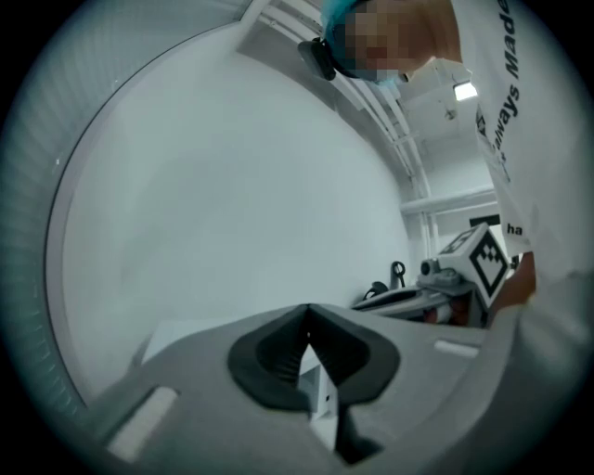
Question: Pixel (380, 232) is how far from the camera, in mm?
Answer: 1299 mm.

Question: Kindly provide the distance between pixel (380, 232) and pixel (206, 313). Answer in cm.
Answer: 149 cm.

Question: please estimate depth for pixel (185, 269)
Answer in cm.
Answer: 35 cm.

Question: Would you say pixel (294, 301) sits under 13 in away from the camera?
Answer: No.

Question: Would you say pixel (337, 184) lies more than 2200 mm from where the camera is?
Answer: No.

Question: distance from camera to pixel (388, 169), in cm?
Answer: 191 cm.

